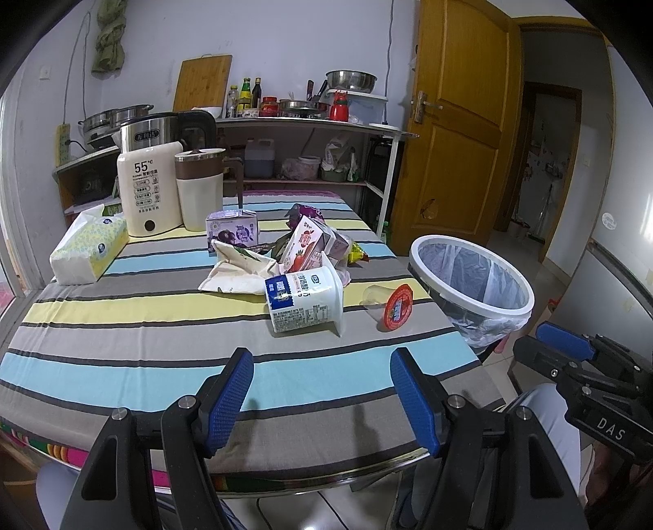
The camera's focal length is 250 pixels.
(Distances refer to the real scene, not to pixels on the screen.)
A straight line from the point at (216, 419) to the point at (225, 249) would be 231 millimeters long.
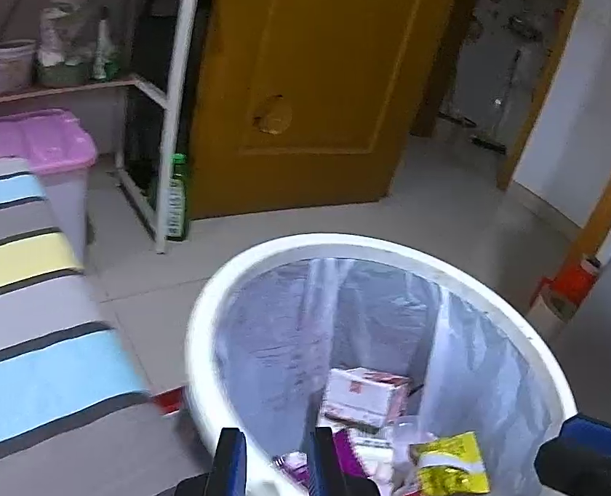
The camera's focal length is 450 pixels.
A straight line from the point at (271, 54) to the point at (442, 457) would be 1099 millimeters long.
